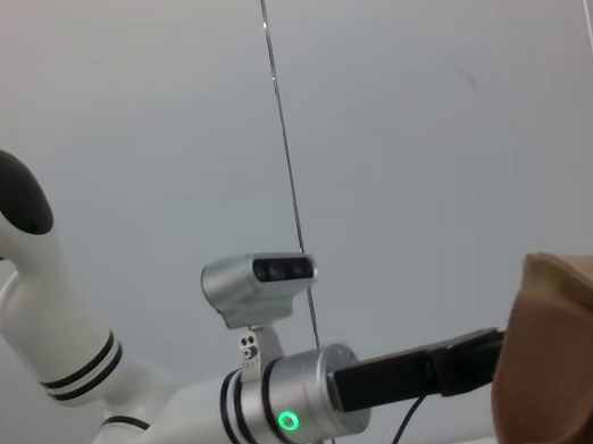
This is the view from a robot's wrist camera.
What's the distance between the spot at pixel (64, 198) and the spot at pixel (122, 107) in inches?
about 4.9 inches
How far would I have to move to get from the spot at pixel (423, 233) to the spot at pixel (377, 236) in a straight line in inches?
about 2.2 inches
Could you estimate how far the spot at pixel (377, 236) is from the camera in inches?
about 32.6 inches
